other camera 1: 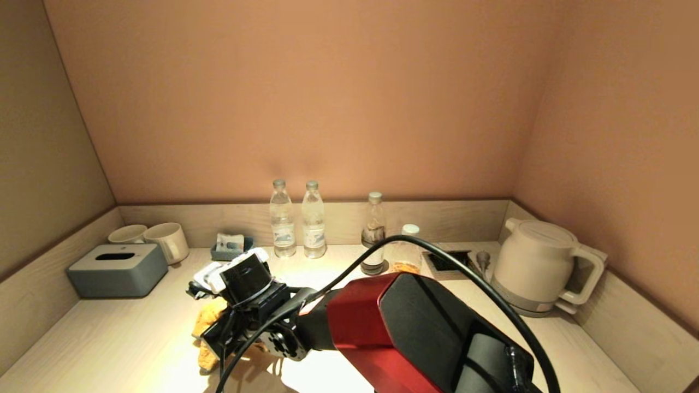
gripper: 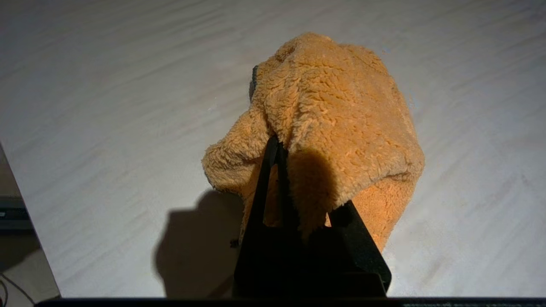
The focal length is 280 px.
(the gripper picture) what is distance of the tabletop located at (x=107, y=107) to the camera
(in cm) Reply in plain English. About 21.9 centimetres from the camera.
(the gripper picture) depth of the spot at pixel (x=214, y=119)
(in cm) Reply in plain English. 22.1 centimetres, roughly.
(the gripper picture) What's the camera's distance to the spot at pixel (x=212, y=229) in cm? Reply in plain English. I'd say 19.6 centimetres.
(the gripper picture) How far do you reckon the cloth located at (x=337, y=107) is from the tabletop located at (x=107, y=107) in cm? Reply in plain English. Roughly 19.4 centimetres.
